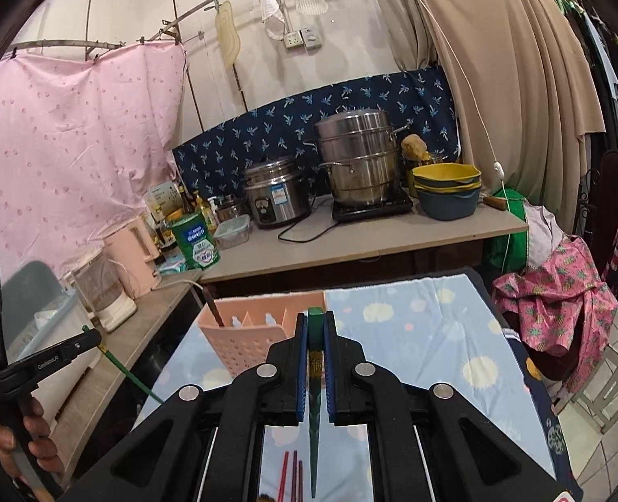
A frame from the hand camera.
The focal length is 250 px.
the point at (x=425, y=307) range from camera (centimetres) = 44.6
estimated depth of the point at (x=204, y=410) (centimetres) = 6.0
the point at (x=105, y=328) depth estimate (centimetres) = 53.3
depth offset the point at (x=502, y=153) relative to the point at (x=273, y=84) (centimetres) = -26.1
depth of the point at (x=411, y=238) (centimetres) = 66.0
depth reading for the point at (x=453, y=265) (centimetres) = 75.7
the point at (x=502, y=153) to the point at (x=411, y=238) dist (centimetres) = 70.7
